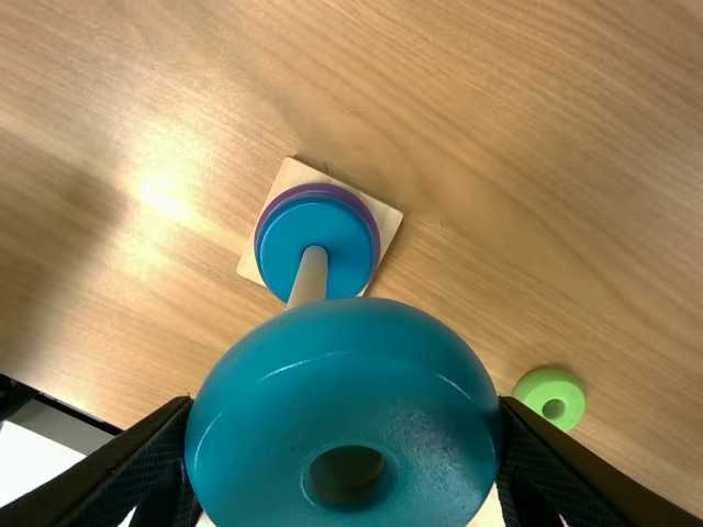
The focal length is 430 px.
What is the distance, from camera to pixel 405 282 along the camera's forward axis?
0.306 meters

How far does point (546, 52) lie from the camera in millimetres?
265

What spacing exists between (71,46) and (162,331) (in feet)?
0.638

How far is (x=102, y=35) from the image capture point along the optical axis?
0.851 feet

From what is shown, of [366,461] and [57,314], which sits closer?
[366,461]

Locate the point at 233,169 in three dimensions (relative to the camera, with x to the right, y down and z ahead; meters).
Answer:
(-0.074, -0.064, 0.283)

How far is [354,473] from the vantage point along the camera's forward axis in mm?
85

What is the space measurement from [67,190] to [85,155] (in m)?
0.028

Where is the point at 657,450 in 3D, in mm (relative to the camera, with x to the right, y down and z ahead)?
(259, 154, 350)

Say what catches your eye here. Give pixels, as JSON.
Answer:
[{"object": "purple ring", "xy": [359, 202]}, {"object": "dark blue ring", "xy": [288, 230]}, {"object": "light blue ring", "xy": [330, 401]}, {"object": "light green ring", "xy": [537, 387]}]

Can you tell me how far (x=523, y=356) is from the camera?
32.3 cm

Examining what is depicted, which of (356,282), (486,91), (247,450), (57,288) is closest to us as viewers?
(247,450)

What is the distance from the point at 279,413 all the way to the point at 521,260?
269 millimetres

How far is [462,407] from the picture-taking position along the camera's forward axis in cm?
7.4

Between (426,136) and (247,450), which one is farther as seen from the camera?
(426,136)

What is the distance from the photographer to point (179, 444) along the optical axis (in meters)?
0.083

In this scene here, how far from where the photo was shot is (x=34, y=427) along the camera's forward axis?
1.123 ft

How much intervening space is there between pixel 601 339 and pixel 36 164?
0.420m
